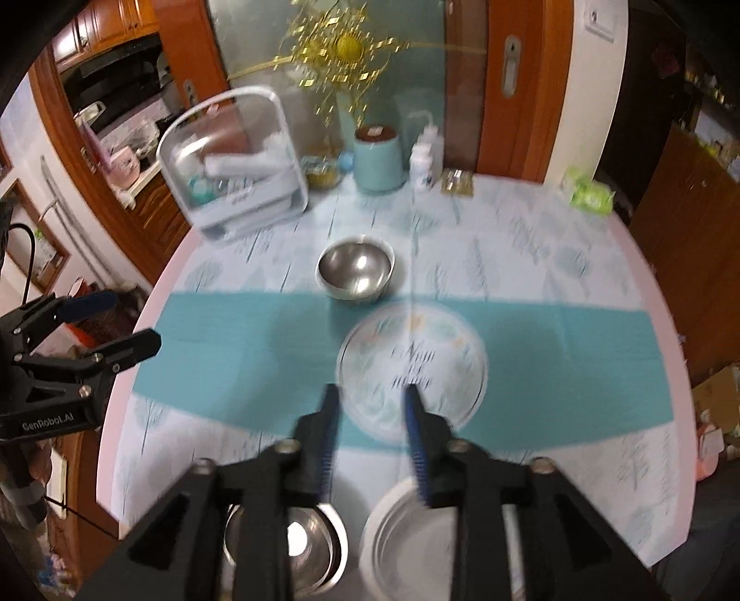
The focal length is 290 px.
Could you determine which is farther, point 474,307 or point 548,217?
point 548,217

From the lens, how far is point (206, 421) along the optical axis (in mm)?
343

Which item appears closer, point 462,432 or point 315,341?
point 462,432

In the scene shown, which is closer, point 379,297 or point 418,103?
point 379,297

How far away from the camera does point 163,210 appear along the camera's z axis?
1122 mm

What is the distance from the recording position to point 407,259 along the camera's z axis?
467 mm

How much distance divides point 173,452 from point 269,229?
46.4cm

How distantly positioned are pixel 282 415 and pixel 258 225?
39.7 cm

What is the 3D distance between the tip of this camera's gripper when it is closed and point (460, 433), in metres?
0.237

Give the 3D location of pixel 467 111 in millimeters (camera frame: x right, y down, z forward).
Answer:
(225, -483, 502)

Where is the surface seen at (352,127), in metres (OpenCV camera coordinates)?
(-0.047, -0.466, 0.575)

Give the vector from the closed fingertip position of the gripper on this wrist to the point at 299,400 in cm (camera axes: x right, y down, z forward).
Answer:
(-9.6, 7.2, 22.5)

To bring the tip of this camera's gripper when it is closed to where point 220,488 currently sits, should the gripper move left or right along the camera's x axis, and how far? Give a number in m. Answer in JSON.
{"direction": "left", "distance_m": 0.045}

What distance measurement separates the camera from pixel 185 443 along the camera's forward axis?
0.324 m

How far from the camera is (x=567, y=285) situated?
0.411 metres

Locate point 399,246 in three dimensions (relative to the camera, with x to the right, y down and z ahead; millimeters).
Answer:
(50, -127, 484)

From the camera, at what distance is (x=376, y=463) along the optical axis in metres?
0.304

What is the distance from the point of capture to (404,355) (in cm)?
37.6

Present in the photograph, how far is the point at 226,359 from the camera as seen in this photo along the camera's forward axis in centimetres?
39.5

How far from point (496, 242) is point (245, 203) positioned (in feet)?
1.562

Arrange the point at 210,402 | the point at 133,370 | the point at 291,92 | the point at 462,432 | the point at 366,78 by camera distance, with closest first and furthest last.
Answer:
1. the point at 462,432
2. the point at 210,402
3. the point at 133,370
4. the point at 366,78
5. the point at 291,92

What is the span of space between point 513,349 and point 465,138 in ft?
1.726

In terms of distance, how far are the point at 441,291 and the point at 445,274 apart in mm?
36

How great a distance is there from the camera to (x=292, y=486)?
2.68 inches

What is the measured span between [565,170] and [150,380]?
1.040 metres

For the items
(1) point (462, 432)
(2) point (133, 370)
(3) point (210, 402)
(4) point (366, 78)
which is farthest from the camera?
(4) point (366, 78)

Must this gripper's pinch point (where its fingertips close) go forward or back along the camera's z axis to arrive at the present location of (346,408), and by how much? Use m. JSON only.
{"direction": "forward", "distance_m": 0.215}
